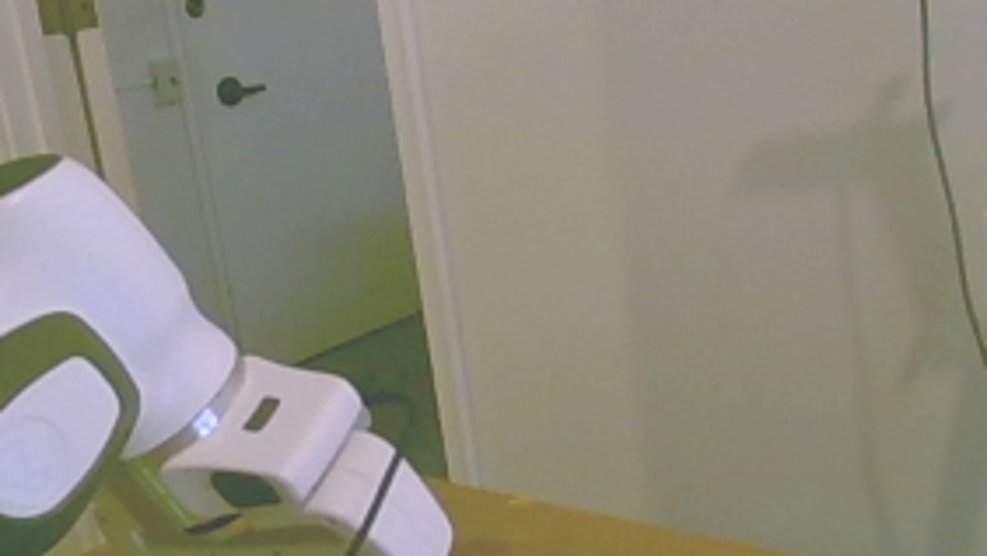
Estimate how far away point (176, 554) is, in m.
0.720
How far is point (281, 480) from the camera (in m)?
0.606
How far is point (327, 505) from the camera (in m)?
0.618
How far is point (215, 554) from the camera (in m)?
0.704
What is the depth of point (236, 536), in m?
0.686
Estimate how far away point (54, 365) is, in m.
0.551
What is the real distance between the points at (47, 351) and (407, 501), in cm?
17.9
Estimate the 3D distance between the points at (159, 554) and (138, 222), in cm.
20.3
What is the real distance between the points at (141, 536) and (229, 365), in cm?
14.3
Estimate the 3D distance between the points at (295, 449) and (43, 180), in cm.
15.6
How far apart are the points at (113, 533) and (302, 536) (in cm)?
13.2
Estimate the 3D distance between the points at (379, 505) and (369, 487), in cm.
0.9
